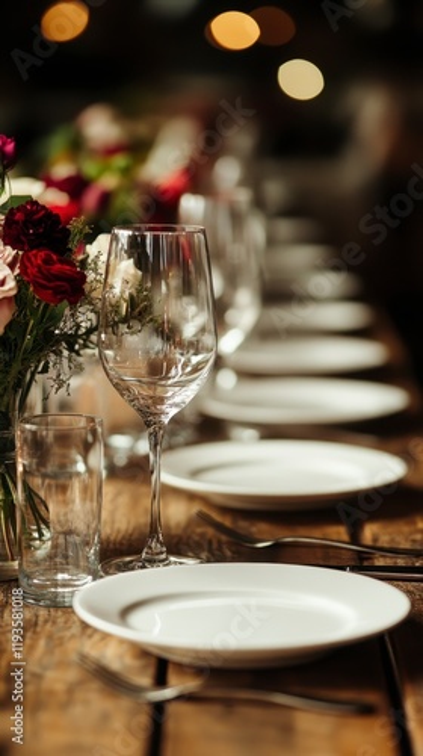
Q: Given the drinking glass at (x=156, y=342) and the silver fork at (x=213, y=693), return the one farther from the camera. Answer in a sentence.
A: Looking at the drinking glass at (x=156, y=342) and the silver fork at (x=213, y=693), the one further back is the drinking glass.
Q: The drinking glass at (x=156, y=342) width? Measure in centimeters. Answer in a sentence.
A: The breadth of the drinking glass at (x=156, y=342) is about 8.1 cm.
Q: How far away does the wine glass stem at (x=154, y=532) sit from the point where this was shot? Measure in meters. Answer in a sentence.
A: The wine glass stem at (x=154, y=532) lies at roughly 1.551 m from the camera.
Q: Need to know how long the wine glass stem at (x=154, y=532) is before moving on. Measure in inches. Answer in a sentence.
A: Judging from the image, the wine glass stem at (x=154, y=532) is about 4.1 in long.
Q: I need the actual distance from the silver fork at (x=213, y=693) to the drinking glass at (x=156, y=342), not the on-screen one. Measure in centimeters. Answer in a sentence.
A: The 3D distance between the silver fork at (x=213, y=693) and the drinking glass at (x=156, y=342) comes to 30.8 cm.
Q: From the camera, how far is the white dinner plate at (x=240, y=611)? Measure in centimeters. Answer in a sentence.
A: The depth of the white dinner plate at (x=240, y=611) is 139.9 cm.
